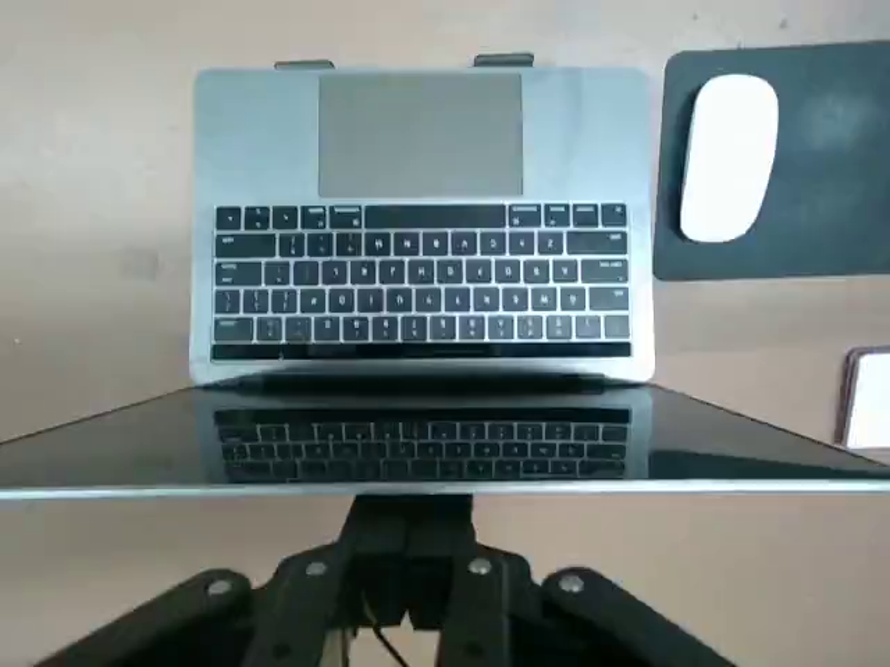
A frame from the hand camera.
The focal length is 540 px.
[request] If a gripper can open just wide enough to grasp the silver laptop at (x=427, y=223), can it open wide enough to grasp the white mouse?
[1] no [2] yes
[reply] 2
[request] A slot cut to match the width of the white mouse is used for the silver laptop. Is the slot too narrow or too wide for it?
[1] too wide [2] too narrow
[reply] 2
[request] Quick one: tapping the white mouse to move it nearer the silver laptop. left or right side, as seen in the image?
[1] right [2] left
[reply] 1
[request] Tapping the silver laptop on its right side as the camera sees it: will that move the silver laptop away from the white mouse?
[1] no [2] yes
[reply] 2
